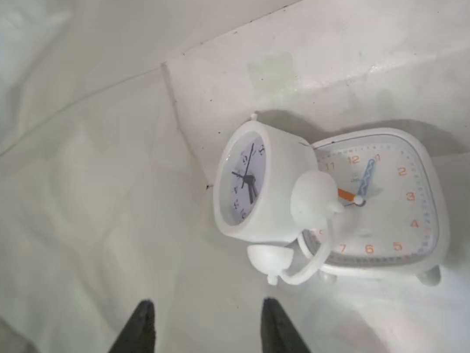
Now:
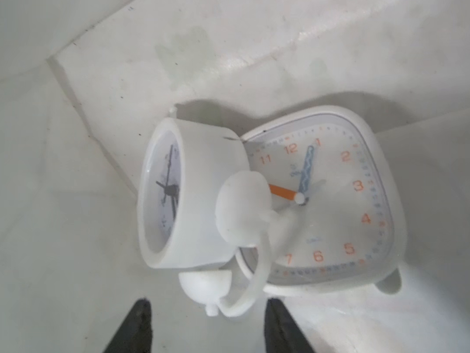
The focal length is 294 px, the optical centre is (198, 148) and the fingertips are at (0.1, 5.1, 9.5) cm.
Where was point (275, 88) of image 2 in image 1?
[344, 108]
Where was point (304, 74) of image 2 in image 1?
[371, 100]
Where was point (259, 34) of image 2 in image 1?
[337, 64]
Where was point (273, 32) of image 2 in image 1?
[349, 63]
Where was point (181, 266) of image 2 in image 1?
[252, 239]
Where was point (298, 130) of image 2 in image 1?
[361, 145]
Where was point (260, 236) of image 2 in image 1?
[327, 223]
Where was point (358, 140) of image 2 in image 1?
[414, 160]
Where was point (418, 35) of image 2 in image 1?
out of view
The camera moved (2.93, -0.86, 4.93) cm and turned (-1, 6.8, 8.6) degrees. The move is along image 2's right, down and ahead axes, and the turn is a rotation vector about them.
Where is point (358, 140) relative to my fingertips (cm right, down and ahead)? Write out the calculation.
Match in image 1: (414, 160)
Lens distortion: small, but non-square pixels can throw off triangulation
Depth ≈ 13.2 cm
Right of the camera = (x − centre x) × depth / focal length = (358 − 198) × 13.2 / 294 = 7.2 cm
Down from the camera = (y − centre y) × depth / focal length = (140 − 148) × 13.2 / 294 = -0.4 cm
Offset = (right, down, depth) − fingertips = (7.2, -0.4, 13.2) − (0.1, 5.1, 9.5) = (7.1, -5.5, 3.7) cm
Is that point where the fingertips would close? no
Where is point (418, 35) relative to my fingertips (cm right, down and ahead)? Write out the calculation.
Match in image 1: out of view, so can't triangulate
Depth ≈ 12.3 cm
Right of the camera ≈ 9.2 cm
Down from the camera ≈ -4.4 cm
Offset = (right, down, depth) − fingertips = (9.2, -4.4, 12.3) − (0.1, 5.1, 9.5) = (9.1, -9.5, 2.8) cm
Is that point where the fingertips would close? no
